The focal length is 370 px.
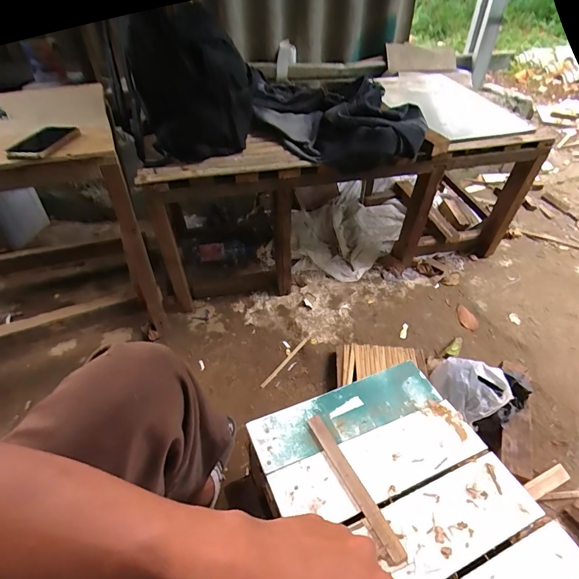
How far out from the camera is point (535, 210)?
1.84 m

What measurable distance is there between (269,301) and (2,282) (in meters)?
0.88

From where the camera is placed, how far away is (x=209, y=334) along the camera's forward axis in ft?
3.67

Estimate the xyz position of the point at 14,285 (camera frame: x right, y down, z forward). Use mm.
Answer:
(-913, -15, 1241)

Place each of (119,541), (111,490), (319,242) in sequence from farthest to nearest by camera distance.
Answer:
(319,242) → (111,490) → (119,541)

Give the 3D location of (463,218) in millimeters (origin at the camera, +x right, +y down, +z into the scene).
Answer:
(738, -300, 1587)

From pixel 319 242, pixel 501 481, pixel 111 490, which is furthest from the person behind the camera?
pixel 319 242

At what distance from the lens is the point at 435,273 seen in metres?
1.38

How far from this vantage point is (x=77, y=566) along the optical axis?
0.22 metres

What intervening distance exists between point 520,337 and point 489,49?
1720mm

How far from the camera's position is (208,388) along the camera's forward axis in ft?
3.15

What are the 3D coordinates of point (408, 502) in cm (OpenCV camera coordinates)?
(14.2, 25.5, 44.5)

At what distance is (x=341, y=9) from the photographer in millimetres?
2086

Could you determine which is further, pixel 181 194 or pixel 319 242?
pixel 319 242

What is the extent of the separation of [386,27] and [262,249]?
1.62 m

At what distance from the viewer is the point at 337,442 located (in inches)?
19.95

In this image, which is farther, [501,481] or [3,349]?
[3,349]

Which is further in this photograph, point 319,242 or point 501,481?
point 319,242

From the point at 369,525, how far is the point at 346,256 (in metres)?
1.09

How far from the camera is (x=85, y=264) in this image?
130.6cm

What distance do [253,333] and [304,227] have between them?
550 mm

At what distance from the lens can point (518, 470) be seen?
801 mm

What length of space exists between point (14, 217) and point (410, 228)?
4.452 ft
